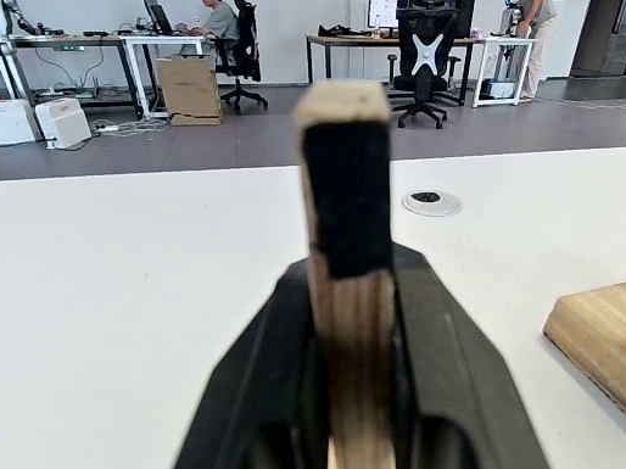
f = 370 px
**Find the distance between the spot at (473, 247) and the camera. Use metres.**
Estimated at 0.281m.

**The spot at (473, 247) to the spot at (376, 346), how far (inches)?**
My estimate is 9.7in.

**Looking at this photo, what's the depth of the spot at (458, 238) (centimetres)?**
About 29.4cm from the camera.

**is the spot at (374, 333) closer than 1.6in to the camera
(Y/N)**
N

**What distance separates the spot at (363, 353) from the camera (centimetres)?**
The depth is 6.4cm.

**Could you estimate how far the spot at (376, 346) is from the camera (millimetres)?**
63mm from the camera.

